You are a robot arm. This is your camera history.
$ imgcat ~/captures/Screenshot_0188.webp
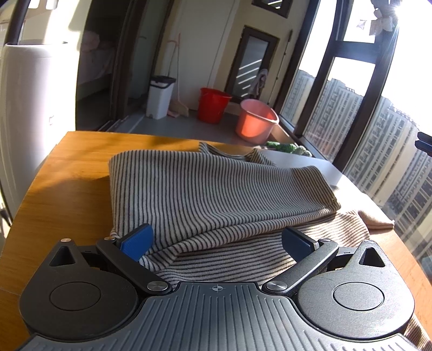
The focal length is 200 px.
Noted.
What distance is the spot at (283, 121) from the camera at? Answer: Approximately 6.7 feet.
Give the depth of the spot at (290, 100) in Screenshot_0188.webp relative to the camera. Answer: Approximately 6.6 feet.
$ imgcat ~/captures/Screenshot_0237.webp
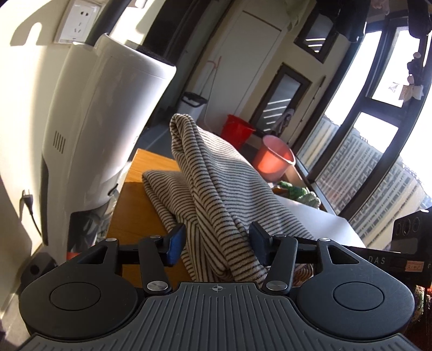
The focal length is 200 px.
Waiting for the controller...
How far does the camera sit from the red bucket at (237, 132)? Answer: Estimated at 6.4 feet.
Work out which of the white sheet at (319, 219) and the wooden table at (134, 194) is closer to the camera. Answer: The wooden table is closer to the camera.
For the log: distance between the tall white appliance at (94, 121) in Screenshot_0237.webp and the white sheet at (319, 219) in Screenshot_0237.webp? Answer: Somewhere around 1.5 feet.
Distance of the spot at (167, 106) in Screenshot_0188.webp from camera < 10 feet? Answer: yes
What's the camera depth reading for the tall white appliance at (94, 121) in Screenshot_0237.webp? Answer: 0.5 feet, roughly.
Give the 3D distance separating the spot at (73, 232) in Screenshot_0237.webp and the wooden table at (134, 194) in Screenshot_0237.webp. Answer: Looks like 0.6 feet.
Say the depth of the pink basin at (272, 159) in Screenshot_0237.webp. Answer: The depth is 6.0 feet.
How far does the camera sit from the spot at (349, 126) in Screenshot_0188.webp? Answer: 3.9 feet, roughly.
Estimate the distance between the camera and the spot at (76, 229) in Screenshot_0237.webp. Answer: 0.9 feet or so.
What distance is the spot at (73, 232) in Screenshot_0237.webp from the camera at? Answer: It's about 0.9 feet away.
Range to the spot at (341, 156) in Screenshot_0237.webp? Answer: That's 5.1 feet.
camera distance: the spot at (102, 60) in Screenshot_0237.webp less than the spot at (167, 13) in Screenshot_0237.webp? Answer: yes
